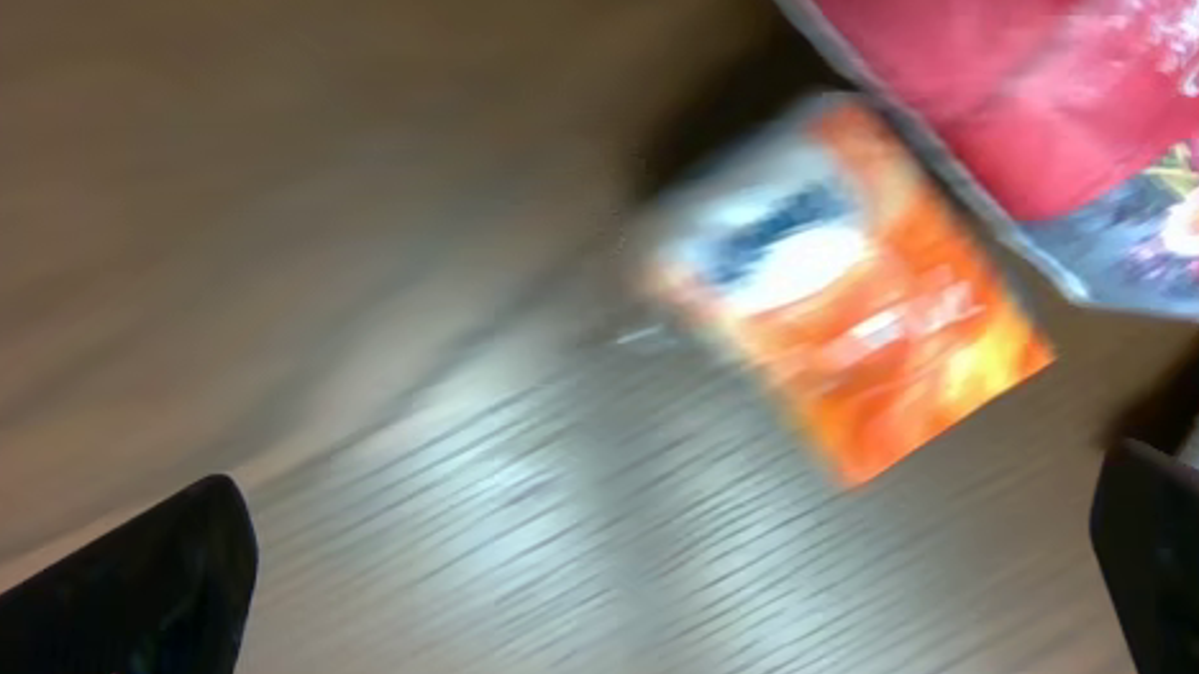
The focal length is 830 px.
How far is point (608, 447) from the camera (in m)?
0.20
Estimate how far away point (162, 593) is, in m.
0.08
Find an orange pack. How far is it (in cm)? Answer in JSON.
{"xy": [815, 257], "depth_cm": 15.5}
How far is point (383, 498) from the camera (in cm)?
19.8
